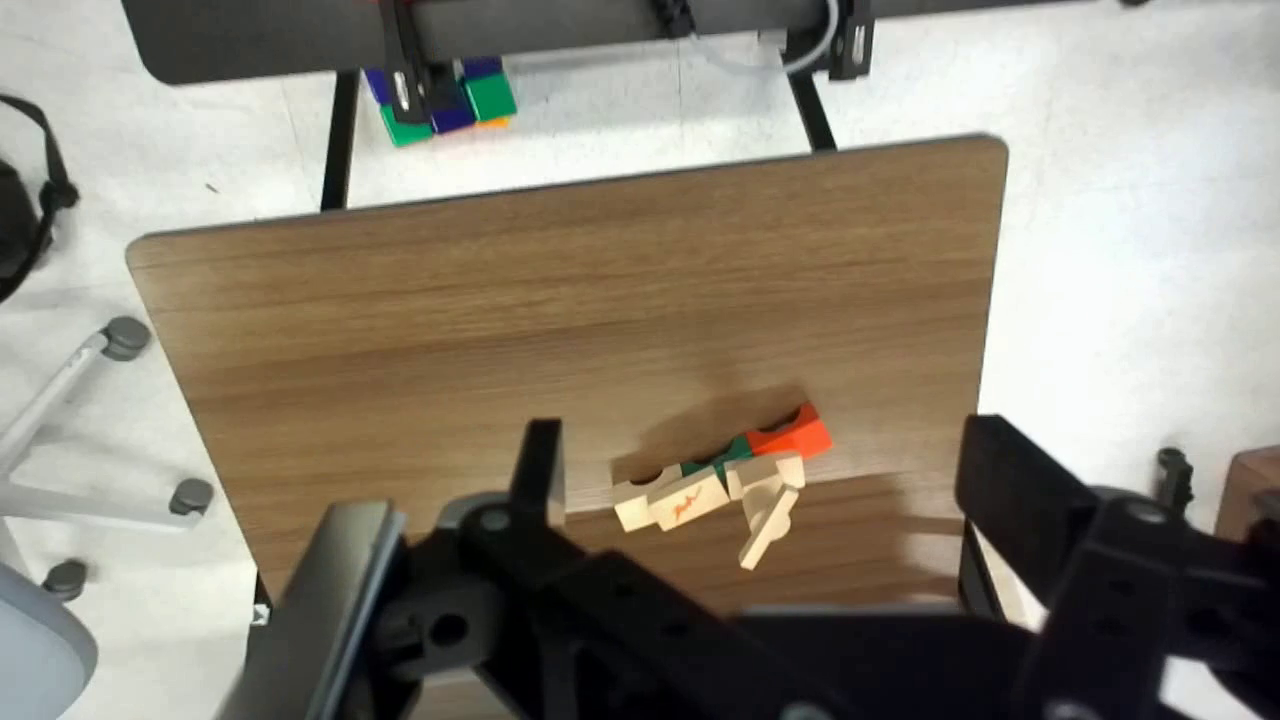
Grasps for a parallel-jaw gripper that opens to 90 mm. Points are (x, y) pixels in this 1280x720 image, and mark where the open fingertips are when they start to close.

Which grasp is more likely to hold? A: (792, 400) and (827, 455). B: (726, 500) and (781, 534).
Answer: B

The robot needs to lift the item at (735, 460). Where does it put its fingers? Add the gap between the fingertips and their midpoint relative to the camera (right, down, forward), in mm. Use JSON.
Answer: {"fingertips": [[718, 522], [806, 504]], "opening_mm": 69, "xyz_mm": [93, 117, 571]}

